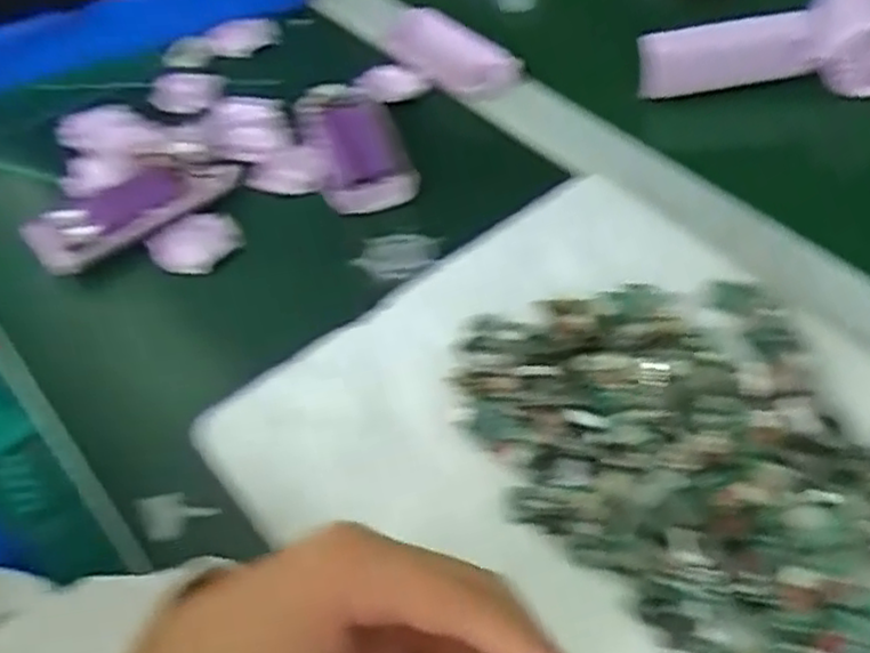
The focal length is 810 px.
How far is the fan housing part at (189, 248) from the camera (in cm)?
44.5
